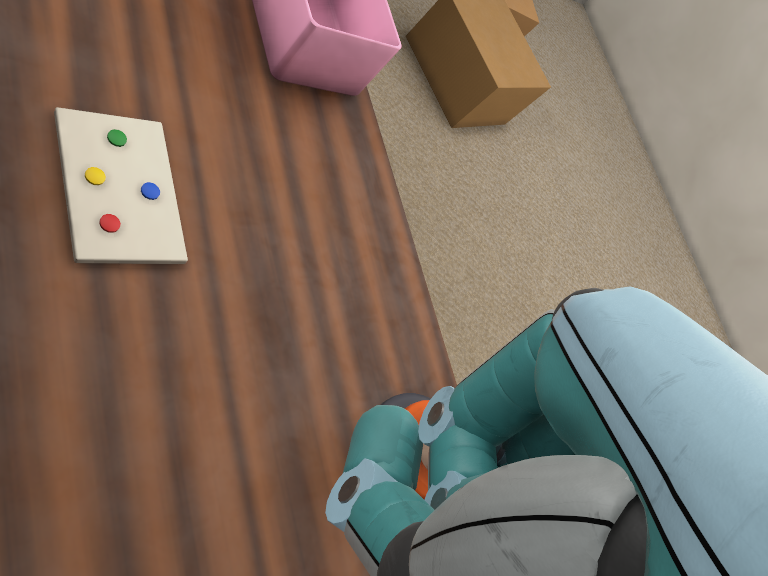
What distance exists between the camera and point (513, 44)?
2215 millimetres

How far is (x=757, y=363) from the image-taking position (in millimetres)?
2674

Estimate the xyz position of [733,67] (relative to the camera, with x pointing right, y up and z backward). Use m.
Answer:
(1.411, 0.890, -2.730)

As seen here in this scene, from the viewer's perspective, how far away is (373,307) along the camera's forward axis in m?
0.687

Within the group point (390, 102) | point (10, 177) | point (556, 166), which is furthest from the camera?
point (556, 166)

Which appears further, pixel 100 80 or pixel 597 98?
pixel 597 98

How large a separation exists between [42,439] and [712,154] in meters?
2.904

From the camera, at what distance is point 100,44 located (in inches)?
24.42

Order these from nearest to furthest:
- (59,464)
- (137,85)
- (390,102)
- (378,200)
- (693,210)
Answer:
(59,464)
(137,85)
(378,200)
(390,102)
(693,210)

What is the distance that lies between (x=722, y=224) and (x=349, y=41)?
251.0 centimetres

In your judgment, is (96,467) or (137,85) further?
(137,85)

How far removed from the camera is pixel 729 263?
275.2cm

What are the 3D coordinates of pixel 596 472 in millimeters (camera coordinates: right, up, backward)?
(30, -26, -97)

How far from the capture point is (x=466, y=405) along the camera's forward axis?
159 millimetres

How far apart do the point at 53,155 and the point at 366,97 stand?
0.384 metres

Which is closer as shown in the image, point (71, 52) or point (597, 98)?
point (71, 52)

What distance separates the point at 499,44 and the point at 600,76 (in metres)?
1.100

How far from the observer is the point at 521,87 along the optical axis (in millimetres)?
2133

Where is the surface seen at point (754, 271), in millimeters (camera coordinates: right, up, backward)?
(1467, 65, -2678)

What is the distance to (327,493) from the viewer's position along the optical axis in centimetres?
57.3

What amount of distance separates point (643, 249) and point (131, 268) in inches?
95.45

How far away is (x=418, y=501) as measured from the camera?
14.2cm

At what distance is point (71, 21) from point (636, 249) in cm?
236.1
